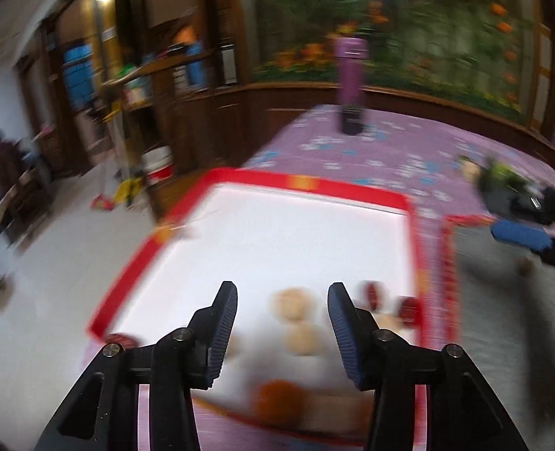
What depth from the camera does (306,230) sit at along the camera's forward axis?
0.858 ft

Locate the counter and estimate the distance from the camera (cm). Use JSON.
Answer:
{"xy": [384, 158], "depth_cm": 41.0}

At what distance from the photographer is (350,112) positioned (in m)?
0.47

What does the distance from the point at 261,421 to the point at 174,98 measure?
1.07m

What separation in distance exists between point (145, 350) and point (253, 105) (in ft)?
5.02

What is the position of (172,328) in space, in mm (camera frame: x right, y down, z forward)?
(-88, 86, 179)

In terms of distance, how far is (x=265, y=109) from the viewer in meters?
1.38

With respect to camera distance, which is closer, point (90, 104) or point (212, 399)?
point (212, 399)

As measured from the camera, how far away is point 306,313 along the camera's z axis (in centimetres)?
17.8

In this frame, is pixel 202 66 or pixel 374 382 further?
pixel 202 66

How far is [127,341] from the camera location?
0.527 ft

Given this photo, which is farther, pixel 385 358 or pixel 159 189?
pixel 159 189

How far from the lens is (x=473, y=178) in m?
0.33

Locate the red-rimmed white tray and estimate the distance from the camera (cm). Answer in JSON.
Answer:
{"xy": [308, 184], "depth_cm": 30.1}

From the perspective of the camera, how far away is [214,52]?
1239 millimetres

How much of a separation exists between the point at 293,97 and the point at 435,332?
139.0cm

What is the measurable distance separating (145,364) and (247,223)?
21.5 cm

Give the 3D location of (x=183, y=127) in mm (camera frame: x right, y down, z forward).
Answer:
(-396, -410, 918)

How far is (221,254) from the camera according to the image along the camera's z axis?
24.1 centimetres
